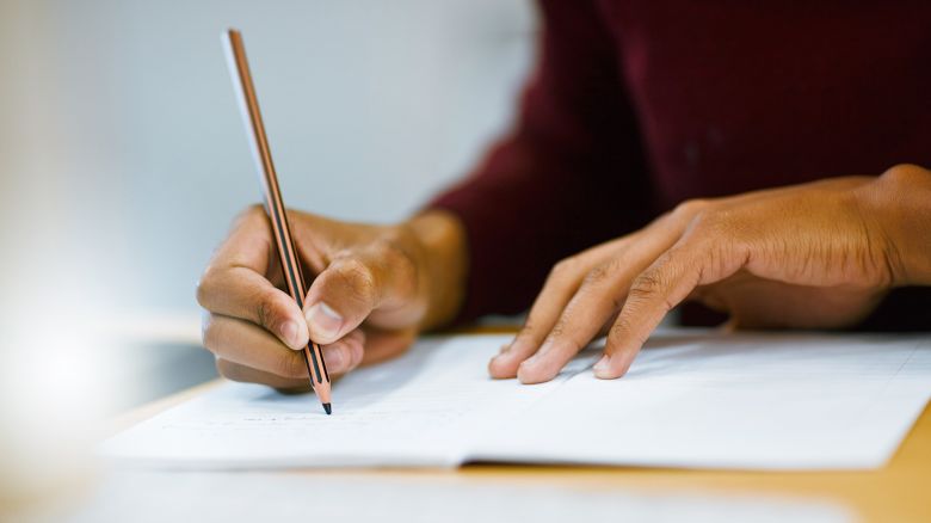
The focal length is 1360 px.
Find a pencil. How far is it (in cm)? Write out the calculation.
Pixel: (273, 201)
Endpoints: (230, 29), (327, 412)
Size in the image = sqrt((327 - 230)^2 + (412 - 29)^2) = 395 px
True size: about 16.5 cm
Depth = focal length * true size / size in the image = 1360 * 16.5 / 395 = 56.8 cm
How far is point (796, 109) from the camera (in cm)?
73.5
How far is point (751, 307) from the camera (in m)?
0.665
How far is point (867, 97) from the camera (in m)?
0.716
